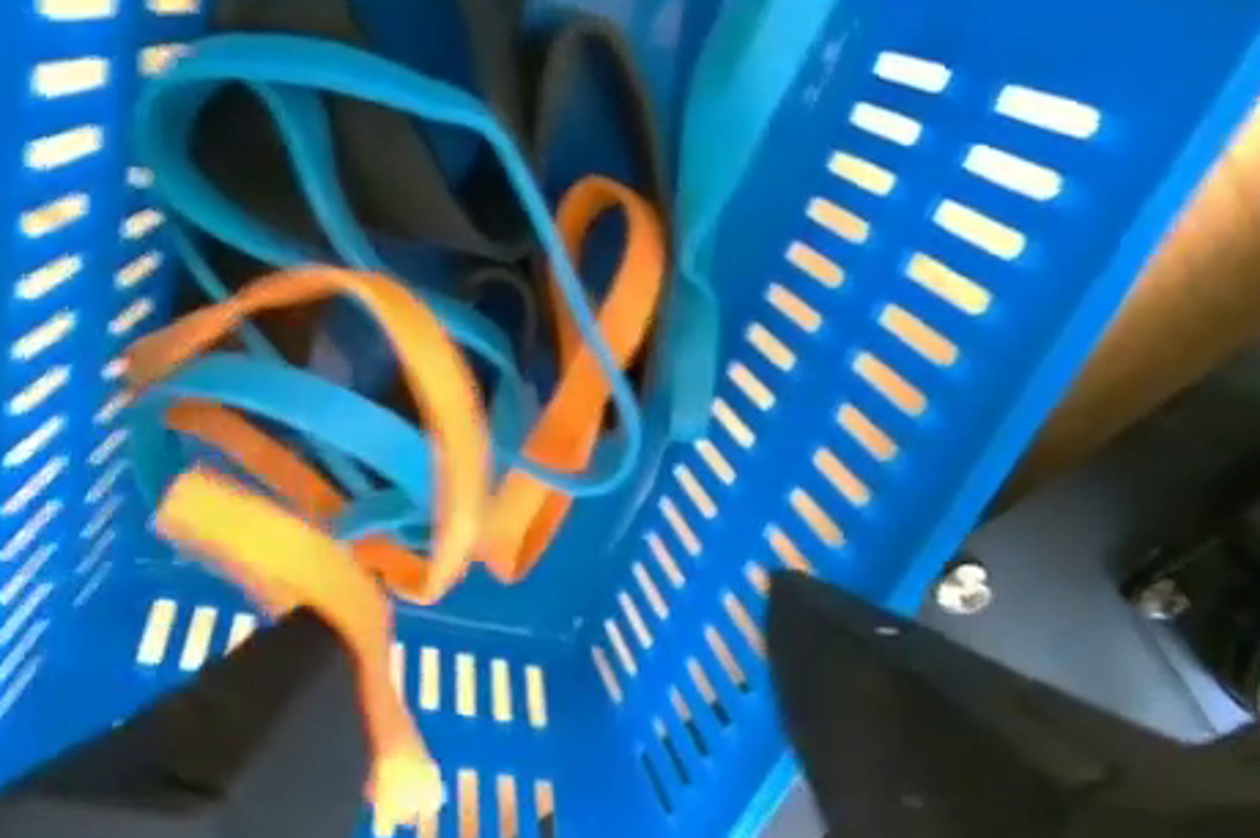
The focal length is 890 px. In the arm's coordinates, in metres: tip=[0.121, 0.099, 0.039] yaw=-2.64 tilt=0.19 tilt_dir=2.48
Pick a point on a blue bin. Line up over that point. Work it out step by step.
Blue bin: pixel (1009, 116)
Where the gripper would land: (563, 504)
Gap right in the picture ≈ 0.051 m
Gap up in the picture ≈ 0.053 m
Picture right, in the arm's axes = (cos(yaw), sin(yaw)) = (cos(-2.64), sin(-2.64)) = (-0.877, -0.481)
Picture up, in the arm's axes = (-sin(yaw), cos(yaw)) = (0.481, -0.877)
Move = gap right × picture right + gap up × picture up = 0.051 × (-0.877, -0.481) + 0.053 × (0.481, -0.877) = (-0.019, -0.071) m
New position = tip + move = (0.121, 0.099) + (-0.019, -0.071) = (0.102, 0.028) m
Distance to move = √((-0.019)² + (-0.071)²) = 0.073 m
Lined up before the move (within 0.02 m)? 0.073 ≥ 0.02, so no
